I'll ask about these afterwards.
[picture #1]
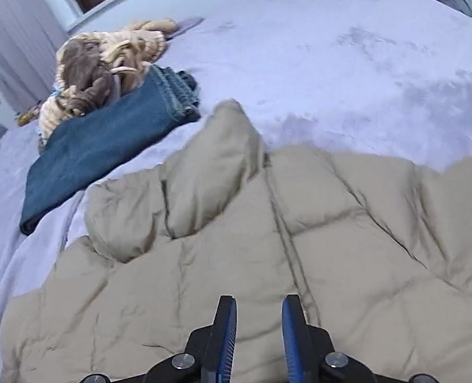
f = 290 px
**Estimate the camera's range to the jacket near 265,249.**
20.6 cm

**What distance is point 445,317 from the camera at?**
14.4 cm

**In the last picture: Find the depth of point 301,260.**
21.4 cm

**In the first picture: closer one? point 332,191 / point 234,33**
point 332,191

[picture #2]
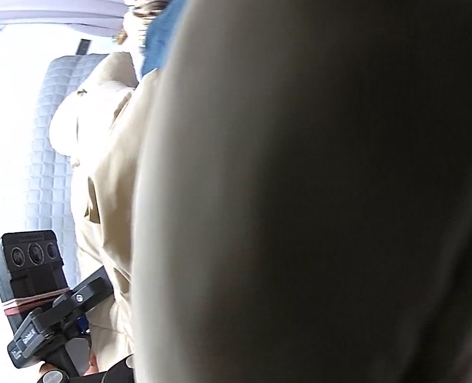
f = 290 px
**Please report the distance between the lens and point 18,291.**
19.9 cm

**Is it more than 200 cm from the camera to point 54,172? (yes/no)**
no

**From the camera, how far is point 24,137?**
139.8 cm

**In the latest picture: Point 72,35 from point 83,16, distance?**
17.7 cm

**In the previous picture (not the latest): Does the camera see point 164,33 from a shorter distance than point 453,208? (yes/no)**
no

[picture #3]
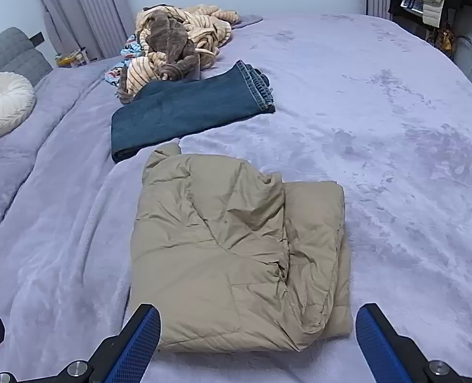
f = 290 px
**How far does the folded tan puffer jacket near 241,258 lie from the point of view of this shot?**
34.8 cm

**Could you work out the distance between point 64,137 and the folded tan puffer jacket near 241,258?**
79.1 cm

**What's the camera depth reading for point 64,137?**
83.5 cm

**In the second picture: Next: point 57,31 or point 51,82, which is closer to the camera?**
point 51,82

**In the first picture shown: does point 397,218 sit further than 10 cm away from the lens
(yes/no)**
yes

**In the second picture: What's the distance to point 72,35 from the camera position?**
183.4 cm

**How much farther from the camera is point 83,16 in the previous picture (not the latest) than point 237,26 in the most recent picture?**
49.0 cm

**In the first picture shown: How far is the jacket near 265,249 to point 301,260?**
3.2 cm

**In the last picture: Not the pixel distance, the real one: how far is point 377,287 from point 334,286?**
12.4 cm

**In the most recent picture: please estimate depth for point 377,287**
38.5 cm

